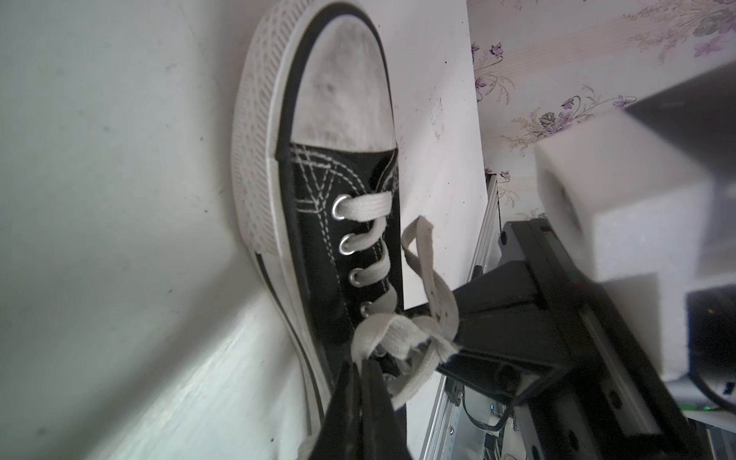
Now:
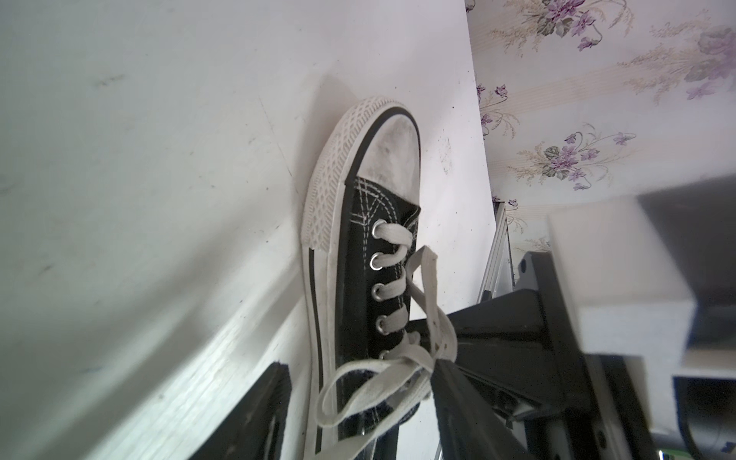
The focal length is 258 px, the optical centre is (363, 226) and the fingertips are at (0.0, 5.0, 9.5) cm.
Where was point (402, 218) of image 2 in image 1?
[372, 178]
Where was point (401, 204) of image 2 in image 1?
[368, 161]
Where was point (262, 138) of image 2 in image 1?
[187, 66]
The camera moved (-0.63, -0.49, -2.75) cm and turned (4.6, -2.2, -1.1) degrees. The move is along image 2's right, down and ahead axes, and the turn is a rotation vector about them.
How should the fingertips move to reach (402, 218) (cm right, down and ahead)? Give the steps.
Same point in image 1: (372, 178)
Lens distortion: small, but non-square pixels can throw off triangulation
Depth ≈ 14.5 cm
Right of the camera = (x - centre x) · depth / focal length = (402 - 363) · 14.5 / 258 = 2.2 cm
Down from the camera = (y - centre y) · depth / focal length = (218 - 226) · 14.5 / 258 = -0.4 cm
Offset = (right, down, depth) - fingertips = (2.2, -0.4, 14.5) - (0.0, 5.0, 9.5) = (2.2, -5.4, 5.0) cm
Between the fingers? no
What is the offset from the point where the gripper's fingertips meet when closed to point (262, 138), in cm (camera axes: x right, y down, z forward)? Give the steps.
Same point in image 1: (187, 66)
Lens distortion: small
Corrected for the turn = (187, 66) rotated by (-4.6, 2.2, 1.1) degrees = (211, 94)
Parallax in x = 211 - 262 = -51 px
Pixels from centre = 211 - 363 = -152 px
Depth = (focal length · move right - pixels from centre · move ahead) / parallax = (258 · (-0.63) - (-152) · (-2.75)) / (-51) = (-162.54 - 418) / (-51) = -580.54 / (-51) = 11.4 cm
Right of the camera ≈ -4.5 cm
Down from the camera ≈ -3.6 cm
Offset = (right, down, depth) - fingertips = (-4.5, -3.6, 11.4) - (0.0, 5.0, 9.5) = (-4.5, -8.6, 1.9) cm
Between the fingers? no
